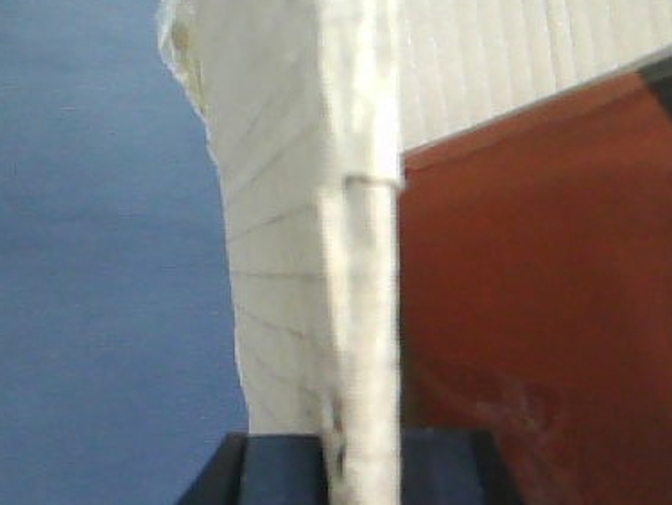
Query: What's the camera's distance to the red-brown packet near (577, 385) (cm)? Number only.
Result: 16
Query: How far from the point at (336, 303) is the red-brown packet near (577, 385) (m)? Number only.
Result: 0.08
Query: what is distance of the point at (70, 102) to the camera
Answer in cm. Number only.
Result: 64
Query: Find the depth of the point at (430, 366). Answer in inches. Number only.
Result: 9
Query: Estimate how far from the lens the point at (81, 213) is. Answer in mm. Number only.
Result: 603
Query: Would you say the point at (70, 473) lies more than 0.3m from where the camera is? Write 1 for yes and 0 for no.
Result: 1
